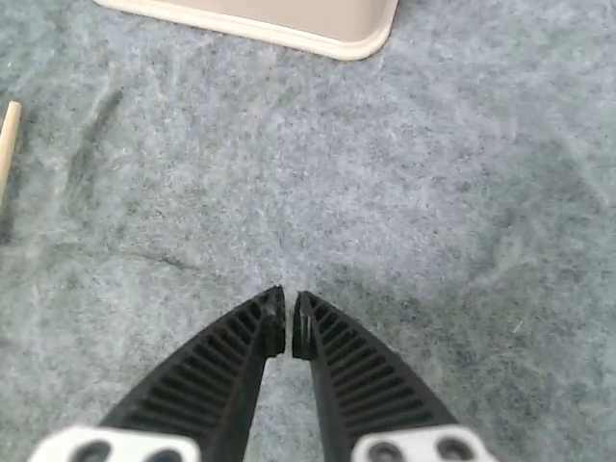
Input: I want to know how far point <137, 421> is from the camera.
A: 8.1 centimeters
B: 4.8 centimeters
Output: A
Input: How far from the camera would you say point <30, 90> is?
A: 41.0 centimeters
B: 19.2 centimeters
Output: B
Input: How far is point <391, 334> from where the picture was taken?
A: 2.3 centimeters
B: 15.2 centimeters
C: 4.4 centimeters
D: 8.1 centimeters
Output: B
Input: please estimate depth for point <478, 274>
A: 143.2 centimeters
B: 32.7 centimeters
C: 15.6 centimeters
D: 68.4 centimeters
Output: C
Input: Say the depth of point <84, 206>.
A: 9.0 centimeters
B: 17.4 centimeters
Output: B
